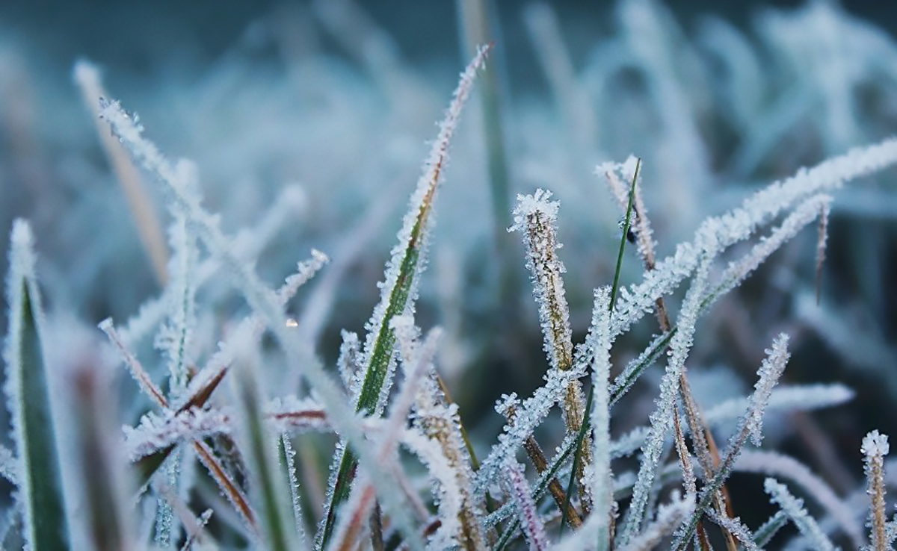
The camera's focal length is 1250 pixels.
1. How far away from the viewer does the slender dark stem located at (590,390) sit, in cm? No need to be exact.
approx. 18 cm
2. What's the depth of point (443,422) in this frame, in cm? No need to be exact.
approx. 18 cm
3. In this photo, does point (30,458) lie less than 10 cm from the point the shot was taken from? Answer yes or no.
no
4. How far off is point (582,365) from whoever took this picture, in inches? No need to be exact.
approx. 7 in
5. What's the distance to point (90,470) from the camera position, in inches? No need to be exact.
approx. 5 in
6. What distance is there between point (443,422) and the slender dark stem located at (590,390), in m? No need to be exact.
approx. 0.02 m
